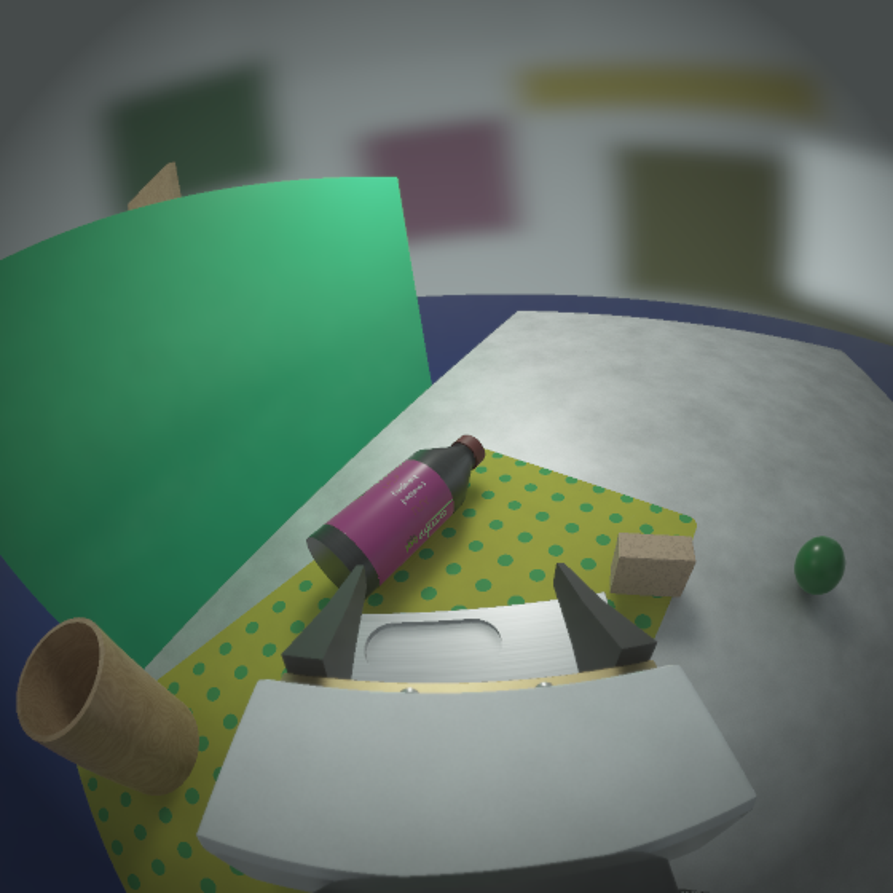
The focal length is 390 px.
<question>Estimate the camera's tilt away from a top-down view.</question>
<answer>58°</answer>
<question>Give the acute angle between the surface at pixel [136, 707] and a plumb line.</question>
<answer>1°</answer>
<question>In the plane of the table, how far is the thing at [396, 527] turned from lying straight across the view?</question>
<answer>53°</answer>
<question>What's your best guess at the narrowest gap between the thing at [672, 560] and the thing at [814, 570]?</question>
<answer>9.3 cm</answer>
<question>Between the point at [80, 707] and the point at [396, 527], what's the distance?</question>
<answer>26.7 cm</answer>
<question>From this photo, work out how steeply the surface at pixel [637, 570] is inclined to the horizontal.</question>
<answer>90°</answer>
